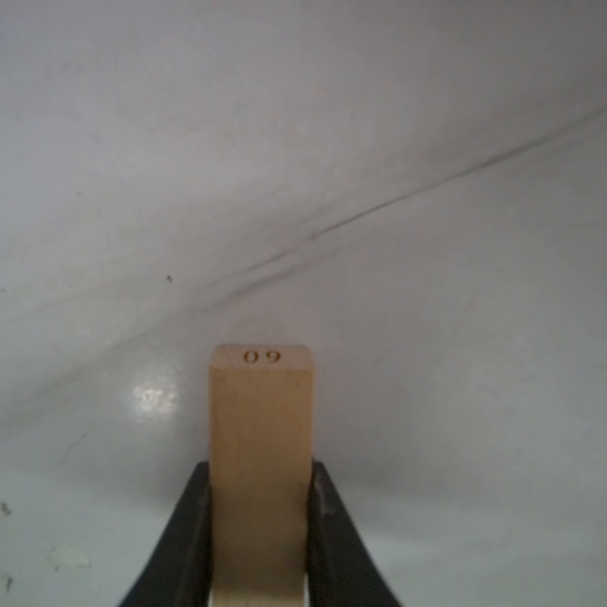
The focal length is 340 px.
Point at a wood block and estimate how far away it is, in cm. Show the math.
Position in the image: (260, 378)
Edge pixels: (210, 475), (310, 475)
Apparent size = 310 - 210 = 100 px
Actual size ≈ 2.4 cm
Distance = focal length · actual size / apparent size = 340 · 2.4 / 100 = 8.2 cm
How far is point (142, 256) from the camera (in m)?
0.087
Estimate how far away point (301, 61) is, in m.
0.078
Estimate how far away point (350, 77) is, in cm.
7.8
